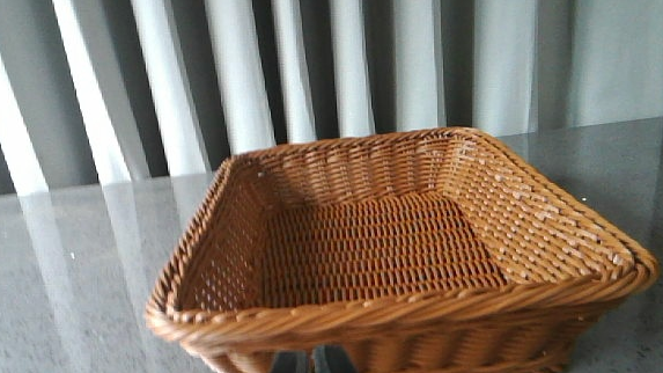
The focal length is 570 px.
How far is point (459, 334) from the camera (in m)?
0.26
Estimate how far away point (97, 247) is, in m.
0.56
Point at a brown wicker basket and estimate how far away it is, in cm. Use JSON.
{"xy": [391, 319], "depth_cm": 24.6}
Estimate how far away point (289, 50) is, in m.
0.72
